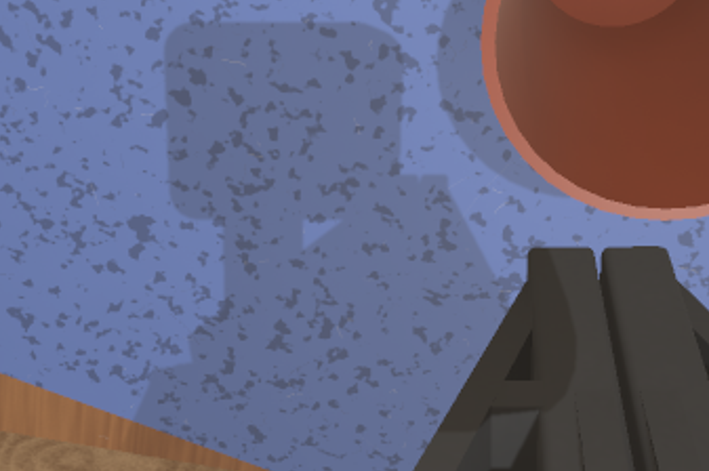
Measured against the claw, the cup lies right.
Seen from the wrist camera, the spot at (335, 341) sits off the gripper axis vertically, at 16 cm down.
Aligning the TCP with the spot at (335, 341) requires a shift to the left.
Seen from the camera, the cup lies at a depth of 28 cm.
